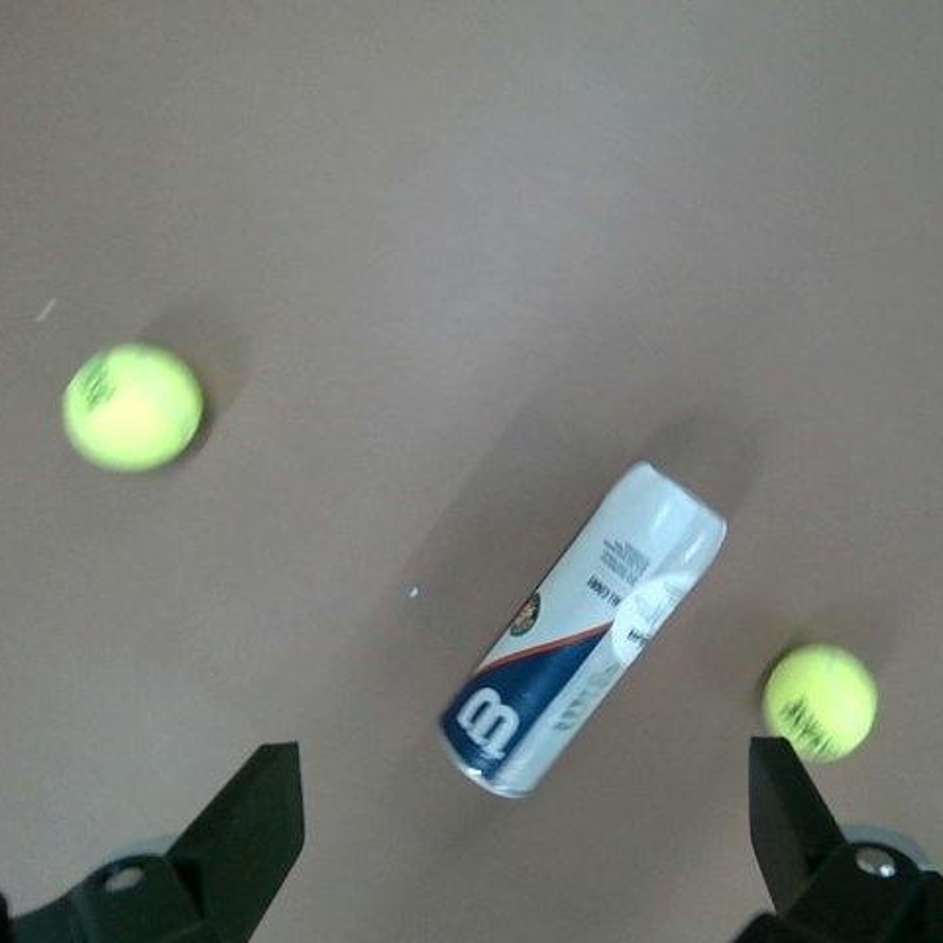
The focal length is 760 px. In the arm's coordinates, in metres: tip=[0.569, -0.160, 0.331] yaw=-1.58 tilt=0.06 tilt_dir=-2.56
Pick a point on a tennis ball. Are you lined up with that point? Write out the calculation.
Tennis ball: pixel (132, 403)
Going straight down, the gripper lands at: (538, 482)
Offset right in the image ≈ -0.223 m
Offset up in the image ≈ 0.059 m
Image right, in the arm's axes = (cos(yaw), sin(yaw)) = (cos(-1.58), sin(-1.58)) = (-0.009, -1.000)
Image up, in the arm's axes = (-sin(yaw), cos(yaw)) = (1.000, -0.009)
Move = offset right × image right + offset up × image up = -0.223 × (-0.009, -1.000) + 0.059 × (1.000, -0.009) = (0.061, 0.222) m
Goal = tip + move = (0.569, -0.160) + (0.061, 0.222) = (0.630, 0.062) m
Length of the move = √(0.061² + 0.222²) = 0.230 m
Lined up (within 0.02 m)? 0.230 ≥ 0.02, so no
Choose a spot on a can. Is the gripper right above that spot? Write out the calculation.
Can: pixel (653, 539)
Going straight down, the gripper lands at: (538, 482)
Offset right in the image ≈ 0.066 m
Offset up in the image ≈ -0.023 m
Image right, in the arm's axes = (cos(yaw), sin(yaw)) = (cos(-1.58), sin(-1.58)) = (-0.009, -1.000)
Image up, in the arm's axes = (-sin(yaw), cos(yaw)) = (1.000, -0.009)
Move = offset right × image right + offset up × image up = 0.066 × (-0.009, -1.000) + (-0.023) × (1.000, -0.009) = (-0.024, -0.066) m
Goal = tip + move = (0.569, -0.160) + (-0.024, -0.066) = (0.545, -0.226) m
Length of the move = √((-0.024)² + (-0.066)²) = 0.070 m
Lined up (within 0.02 m)? 0.070 ≥ 0.02, so no
